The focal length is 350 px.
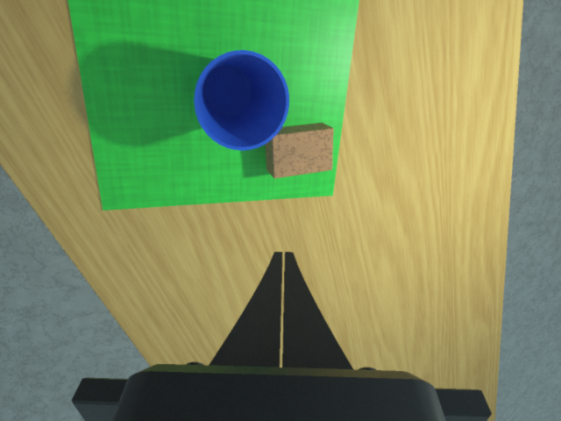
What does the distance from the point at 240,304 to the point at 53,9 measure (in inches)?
15.42

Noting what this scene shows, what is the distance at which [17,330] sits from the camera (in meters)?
1.35

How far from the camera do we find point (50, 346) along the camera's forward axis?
1.42 m

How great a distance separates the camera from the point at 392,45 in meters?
0.41

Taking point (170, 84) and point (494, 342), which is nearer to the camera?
point (170, 84)

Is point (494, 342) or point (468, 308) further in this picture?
point (494, 342)

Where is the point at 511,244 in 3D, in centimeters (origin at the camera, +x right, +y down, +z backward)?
(135.1, 19.7, -204.1)

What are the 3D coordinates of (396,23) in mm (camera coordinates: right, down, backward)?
(132, -212, -396)

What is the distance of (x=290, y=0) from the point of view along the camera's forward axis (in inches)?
13.87

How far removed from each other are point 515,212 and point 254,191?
201.5 cm

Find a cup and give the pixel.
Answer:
(241, 100)

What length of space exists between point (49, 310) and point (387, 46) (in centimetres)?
151.4

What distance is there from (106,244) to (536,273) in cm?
263.4

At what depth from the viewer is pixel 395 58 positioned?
0.41m

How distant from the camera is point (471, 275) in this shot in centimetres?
62.9

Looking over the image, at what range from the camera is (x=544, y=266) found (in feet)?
7.34

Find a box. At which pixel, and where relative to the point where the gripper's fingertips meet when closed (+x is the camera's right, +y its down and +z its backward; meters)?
(300, 150), offset (0.021, -0.084, -0.262)

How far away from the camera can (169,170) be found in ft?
1.27

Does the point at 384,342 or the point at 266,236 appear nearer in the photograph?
the point at 266,236
